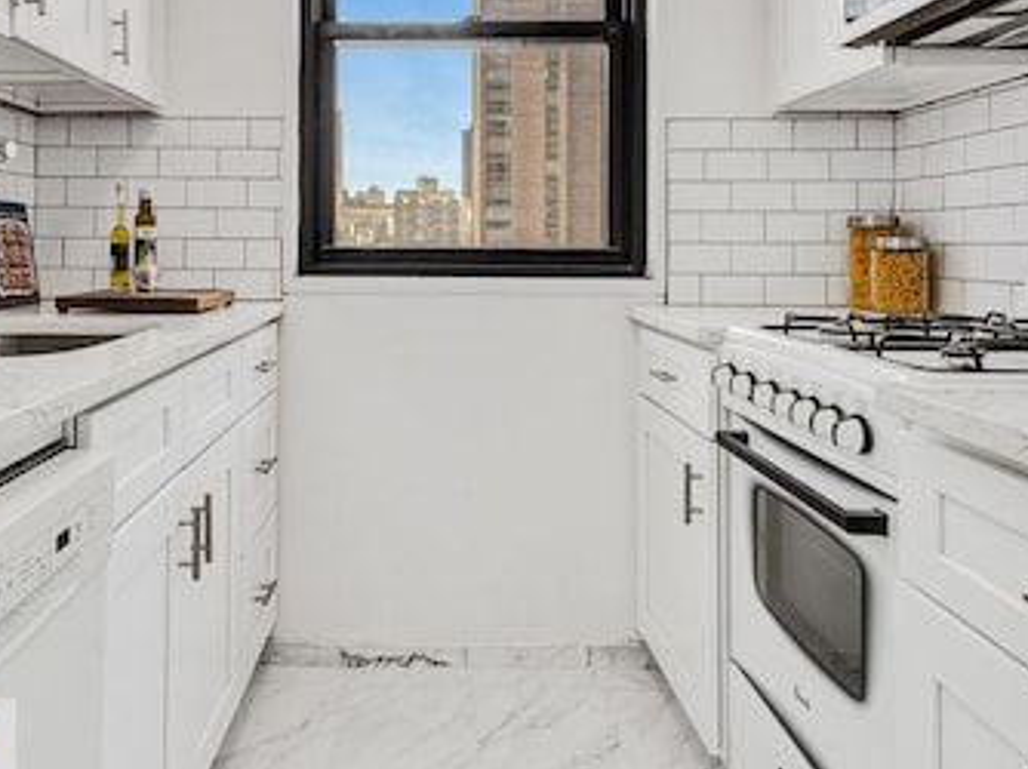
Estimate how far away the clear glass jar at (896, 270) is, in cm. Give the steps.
Opposite edges: (900, 234), (900, 316)
True size ≈ 18.9 cm
Apparent size = 316 - 234 = 82 px
Focal length ≈ 1040 px
Depth = focal length * true size / apparent size = 1040 * 18.9 / 82 = 239.7 cm
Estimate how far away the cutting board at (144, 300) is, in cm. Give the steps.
Opposite edges: (54, 302), (234, 300)
True size ≈ 40.2 cm
Apparent size = sqrt((234 - 54)^2 + (302 - 300)^2) = 180 px
Depth = focal length * true size / apparent size = 1040 * 40.2 / 180 = 232.3 cm
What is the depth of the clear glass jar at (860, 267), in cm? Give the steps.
Opposite edges: (871, 212), (871, 310)
True size ≈ 24.0 cm
Apparent size = 310 - 212 = 98 px
Depth = focal length * true size / apparent size = 1040 * 24.0 / 98 = 254.7 cm
